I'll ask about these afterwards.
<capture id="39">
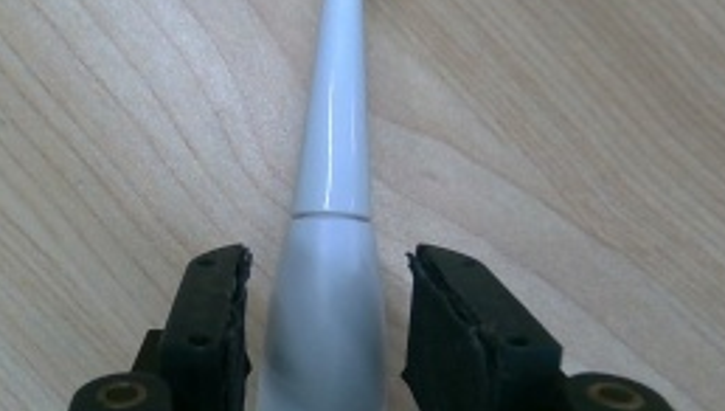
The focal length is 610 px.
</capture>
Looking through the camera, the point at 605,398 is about 2.8 inches away.
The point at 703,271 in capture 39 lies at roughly 5.3 inches from the camera.
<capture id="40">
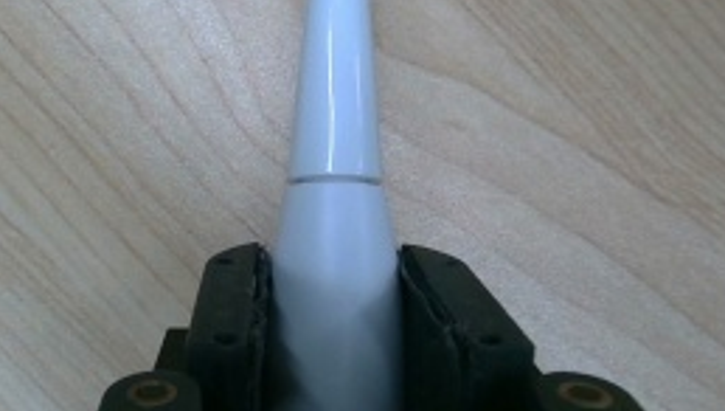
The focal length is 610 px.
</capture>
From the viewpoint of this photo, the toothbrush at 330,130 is 3.4 inches away.
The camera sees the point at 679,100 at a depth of 4.7 inches.
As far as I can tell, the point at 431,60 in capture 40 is 4.6 inches from the camera.
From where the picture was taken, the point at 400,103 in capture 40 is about 4.6 inches away.
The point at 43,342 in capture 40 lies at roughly 4.3 inches from the camera.
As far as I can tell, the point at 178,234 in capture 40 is 4.4 inches from the camera.
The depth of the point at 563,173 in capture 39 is 5.4 inches.
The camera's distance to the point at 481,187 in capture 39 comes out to 5.3 inches.
